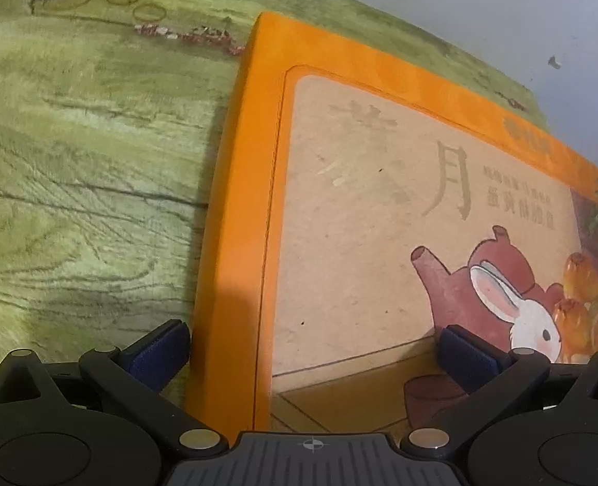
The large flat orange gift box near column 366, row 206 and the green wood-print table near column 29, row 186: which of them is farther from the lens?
The green wood-print table.
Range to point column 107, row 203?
19.6 centimetres.
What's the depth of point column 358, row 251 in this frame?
14.8 centimetres.
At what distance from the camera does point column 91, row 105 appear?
21.8 centimetres.
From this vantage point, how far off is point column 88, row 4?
25.8 centimetres.
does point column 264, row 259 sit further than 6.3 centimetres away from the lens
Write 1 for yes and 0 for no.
1
